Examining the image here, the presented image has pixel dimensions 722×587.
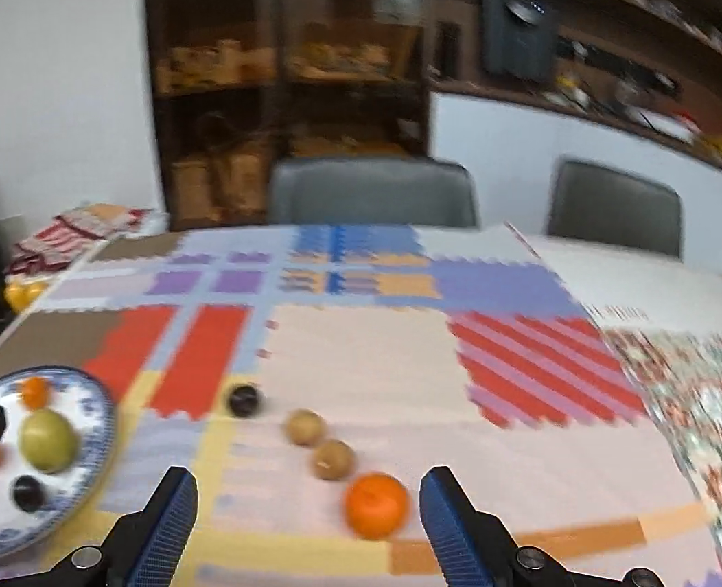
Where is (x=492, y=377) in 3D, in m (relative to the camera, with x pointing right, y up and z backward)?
(0.122, -0.073, -0.371)

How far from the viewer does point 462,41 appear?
1.33 m

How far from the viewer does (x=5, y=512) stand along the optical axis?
19.2 cm

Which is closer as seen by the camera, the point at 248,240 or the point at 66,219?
the point at 248,240

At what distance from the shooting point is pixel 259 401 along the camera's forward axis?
31.1cm

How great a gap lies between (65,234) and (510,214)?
1510 mm

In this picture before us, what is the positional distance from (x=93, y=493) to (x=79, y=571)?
0.24m

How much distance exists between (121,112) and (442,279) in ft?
4.89

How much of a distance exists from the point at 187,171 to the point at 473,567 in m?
1.43

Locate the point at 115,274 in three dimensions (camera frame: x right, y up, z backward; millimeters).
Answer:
(-348, 37, -536)

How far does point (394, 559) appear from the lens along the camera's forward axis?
8.44 inches

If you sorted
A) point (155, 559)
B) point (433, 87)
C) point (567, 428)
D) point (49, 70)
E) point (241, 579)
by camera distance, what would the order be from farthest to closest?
1. point (49, 70)
2. point (433, 87)
3. point (567, 428)
4. point (241, 579)
5. point (155, 559)

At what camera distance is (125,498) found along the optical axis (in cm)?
23.2

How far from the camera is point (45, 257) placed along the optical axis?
1109 mm

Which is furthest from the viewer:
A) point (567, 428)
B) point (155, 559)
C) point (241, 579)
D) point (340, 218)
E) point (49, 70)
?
point (49, 70)

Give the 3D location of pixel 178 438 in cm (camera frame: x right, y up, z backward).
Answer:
(-13.8, -10.8, -28.6)

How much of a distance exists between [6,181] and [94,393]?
6.164 feet

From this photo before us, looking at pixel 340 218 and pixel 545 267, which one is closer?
pixel 545 267

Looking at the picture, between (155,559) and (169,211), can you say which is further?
(169,211)

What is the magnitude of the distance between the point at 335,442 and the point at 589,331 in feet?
1.15

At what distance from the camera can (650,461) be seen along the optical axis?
28.1 cm

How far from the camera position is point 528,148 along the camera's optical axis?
1.12 meters

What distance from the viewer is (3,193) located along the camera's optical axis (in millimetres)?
1427
